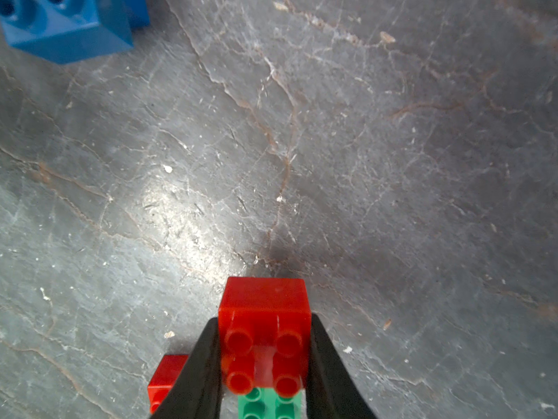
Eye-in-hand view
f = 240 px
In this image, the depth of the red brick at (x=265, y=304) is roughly 8.4 cm.
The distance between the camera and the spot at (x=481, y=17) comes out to 10.3 cm.
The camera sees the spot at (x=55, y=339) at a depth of 13.3 cm.
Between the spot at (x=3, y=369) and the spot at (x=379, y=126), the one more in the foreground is the spot at (x=379, y=126).
